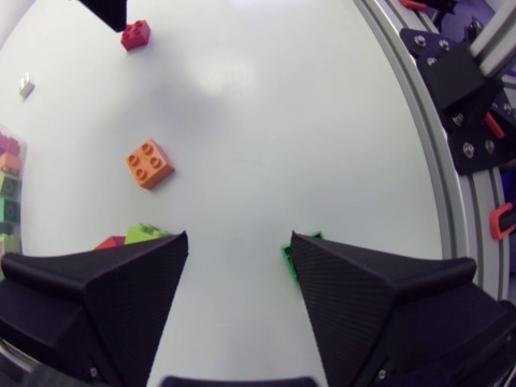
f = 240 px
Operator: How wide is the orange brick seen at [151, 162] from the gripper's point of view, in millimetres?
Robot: 33 millimetres
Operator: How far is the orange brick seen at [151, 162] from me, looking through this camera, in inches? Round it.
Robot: 8 inches
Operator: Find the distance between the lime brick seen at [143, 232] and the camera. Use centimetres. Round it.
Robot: 18 centimetres
